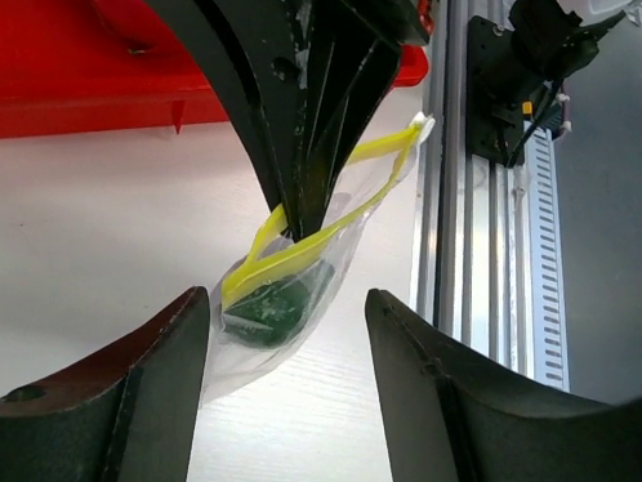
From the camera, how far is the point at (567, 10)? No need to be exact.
438 mm

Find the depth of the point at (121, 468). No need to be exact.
73 mm

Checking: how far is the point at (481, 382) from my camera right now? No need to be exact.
83 mm

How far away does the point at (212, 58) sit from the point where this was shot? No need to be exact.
143 mm

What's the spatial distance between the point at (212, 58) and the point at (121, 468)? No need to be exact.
111 mm

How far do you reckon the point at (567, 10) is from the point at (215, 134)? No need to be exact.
322 mm

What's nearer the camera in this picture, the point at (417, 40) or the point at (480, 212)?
The point at (417, 40)

